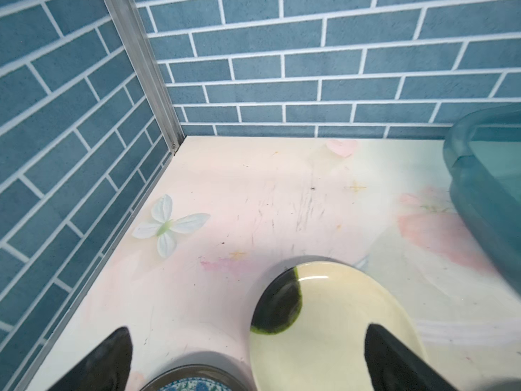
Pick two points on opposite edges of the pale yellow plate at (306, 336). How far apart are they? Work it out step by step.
Physical span ≈ 15.1 cm
Opposite edges: (251, 326), (413, 326)
Apparent span = 413 − 251 = 162 px
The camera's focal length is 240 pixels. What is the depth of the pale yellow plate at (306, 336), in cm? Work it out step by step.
Depth = focal length × physical span ÷ apparent span = 240 × 15.1 ÷ 162 = 22.4 cm
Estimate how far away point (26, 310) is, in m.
0.302
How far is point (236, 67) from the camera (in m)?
0.424
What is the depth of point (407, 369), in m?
0.072
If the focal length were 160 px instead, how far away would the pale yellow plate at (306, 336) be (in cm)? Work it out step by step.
Depth = focal length × physical span ÷ apparent span = 160 × 15.1 ÷ 162 = 14.9 cm
